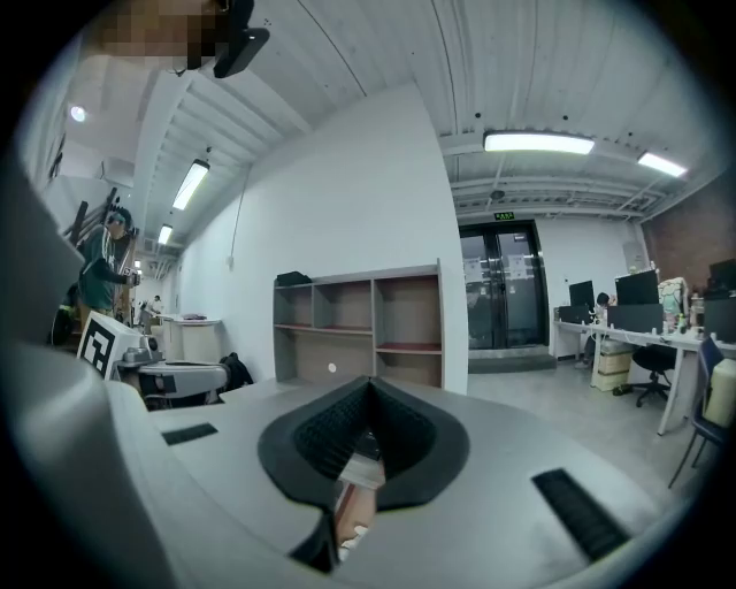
Prompt: Let me know the depth of the spot at pixel (501, 372). Answer in millimeters. Answer in JSON.
Response: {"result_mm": 2181}

Prompt: depth of the spot at pixel (303, 145)
Answer in millimeters. Answer in JSON.
Response: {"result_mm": 1168}

Prompt: What's the distance to the spot at pixel (262, 299) from the camera position in millimeters? Answer in JSON.
Response: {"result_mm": 1148}

Prompt: How far apart are the spot at pixel (262, 299) and the spot at pixel (338, 364) in real space, point to point in millimeters? Answer in JSON.
Response: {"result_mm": 759}

Prompt: Need to know the nearer one: the spot at pixel (215, 310) or the spot at pixel (346, 204). Answer in JSON.
Response: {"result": "spot at pixel (346, 204)"}

Prompt: What is the depth value of the spot at pixel (338, 364) in millimeters? Answer in JSON.
Response: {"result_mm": 847}

Prompt: Q: distance between the spot at pixel (403, 284) and the spot at pixel (501, 372) in millimeters? Answer in JSON.
Response: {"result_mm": 2790}

